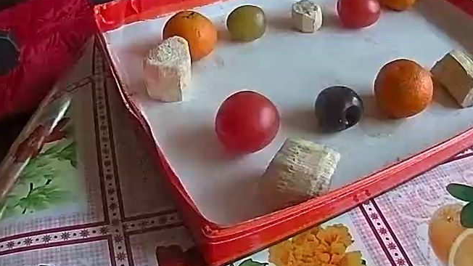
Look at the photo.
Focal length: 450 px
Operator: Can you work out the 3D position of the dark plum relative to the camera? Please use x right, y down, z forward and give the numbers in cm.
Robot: [5.9, -2.1, 23.7]
